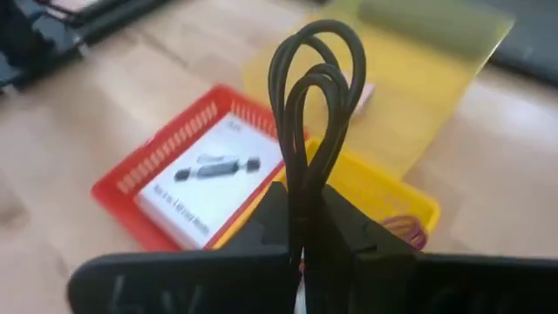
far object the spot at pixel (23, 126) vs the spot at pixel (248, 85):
spot at pixel (23, 126)
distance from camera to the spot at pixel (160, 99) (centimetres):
36.6
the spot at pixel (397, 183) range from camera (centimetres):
22.2
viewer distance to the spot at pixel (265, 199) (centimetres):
9.2
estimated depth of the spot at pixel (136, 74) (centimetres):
39.7
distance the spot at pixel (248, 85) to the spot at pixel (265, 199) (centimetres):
21.7
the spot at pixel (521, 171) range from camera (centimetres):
28.4
